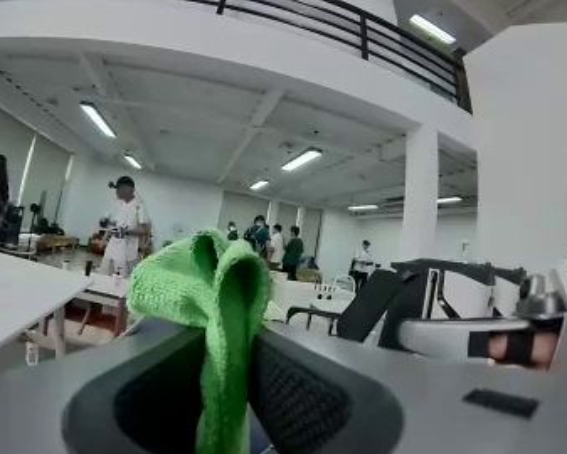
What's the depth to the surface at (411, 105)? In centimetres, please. The surface at (411, 105) sits about 234.3 cm away.
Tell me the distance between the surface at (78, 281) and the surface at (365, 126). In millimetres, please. ~3376 mm
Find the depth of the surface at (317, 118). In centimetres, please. Roughly 308.7 cm from the viewpoint.
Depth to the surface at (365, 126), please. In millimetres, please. The surface at (365, 126) sits about 3157 mm away.
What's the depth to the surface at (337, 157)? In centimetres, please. The depth is 435.9 cm.
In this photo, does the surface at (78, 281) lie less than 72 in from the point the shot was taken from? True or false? true
